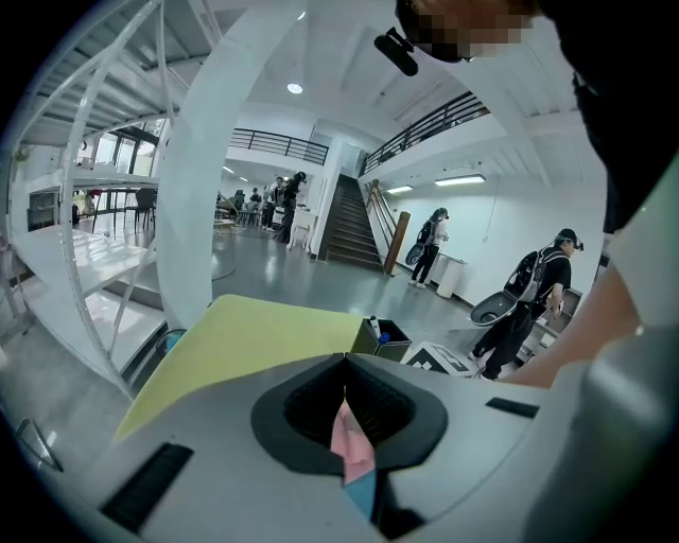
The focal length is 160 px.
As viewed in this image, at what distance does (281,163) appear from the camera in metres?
5.052

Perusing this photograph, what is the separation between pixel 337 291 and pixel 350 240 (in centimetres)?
180.6

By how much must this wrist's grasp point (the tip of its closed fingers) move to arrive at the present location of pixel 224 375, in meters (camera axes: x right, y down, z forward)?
(-0.226, 0.136, 0.121)

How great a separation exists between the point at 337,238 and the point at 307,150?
15.086 feet

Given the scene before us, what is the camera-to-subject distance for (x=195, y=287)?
712 millimetres

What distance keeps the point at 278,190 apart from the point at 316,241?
145.9 centimetres

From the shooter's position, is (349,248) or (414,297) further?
(349,248)

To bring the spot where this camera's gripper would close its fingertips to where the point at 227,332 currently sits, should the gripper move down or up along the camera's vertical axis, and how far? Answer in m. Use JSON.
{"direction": "down", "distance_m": 0.088}

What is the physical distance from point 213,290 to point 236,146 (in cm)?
663.0

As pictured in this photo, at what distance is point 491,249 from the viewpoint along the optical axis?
2.190 m

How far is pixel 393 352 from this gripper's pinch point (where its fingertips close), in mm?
240

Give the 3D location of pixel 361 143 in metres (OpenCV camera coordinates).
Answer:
(0.773, -5.226, 5.374)

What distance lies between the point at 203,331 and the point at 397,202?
561.7 cm

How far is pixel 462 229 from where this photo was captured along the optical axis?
2.771 metres

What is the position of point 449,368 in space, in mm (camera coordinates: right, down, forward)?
(117, 103, 141)

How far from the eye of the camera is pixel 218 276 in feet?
4.112

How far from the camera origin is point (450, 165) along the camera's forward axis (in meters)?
2.428

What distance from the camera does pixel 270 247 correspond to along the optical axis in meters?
2.647

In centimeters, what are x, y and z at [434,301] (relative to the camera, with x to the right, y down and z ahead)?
(144.1, 42.9, 229.1)

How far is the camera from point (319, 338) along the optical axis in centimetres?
41.7

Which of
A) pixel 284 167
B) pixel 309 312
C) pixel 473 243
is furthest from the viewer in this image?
pixel 284 167

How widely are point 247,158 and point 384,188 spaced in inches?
200.57

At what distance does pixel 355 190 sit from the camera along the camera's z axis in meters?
5.115

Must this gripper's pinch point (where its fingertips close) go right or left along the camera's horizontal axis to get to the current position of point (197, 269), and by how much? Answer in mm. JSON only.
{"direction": "left", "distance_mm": 799}

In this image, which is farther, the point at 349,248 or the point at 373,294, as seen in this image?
the point at 349,248

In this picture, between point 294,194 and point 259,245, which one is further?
point 294,194

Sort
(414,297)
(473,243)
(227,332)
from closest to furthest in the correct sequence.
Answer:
(227,332) < (414,297) < (473,243)
